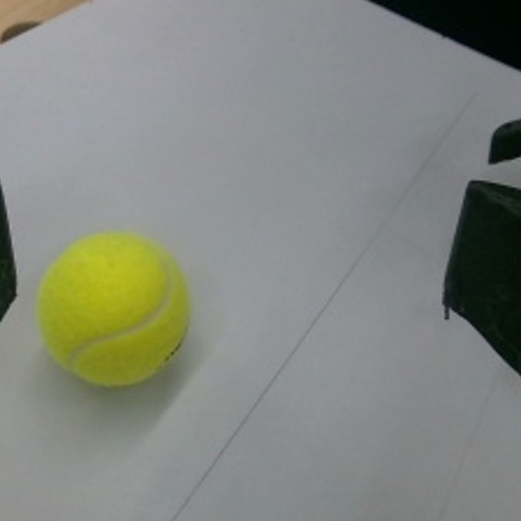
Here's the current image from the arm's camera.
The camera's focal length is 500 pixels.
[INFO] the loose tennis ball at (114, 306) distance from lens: 7.6 in
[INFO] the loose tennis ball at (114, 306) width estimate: 2.4 in
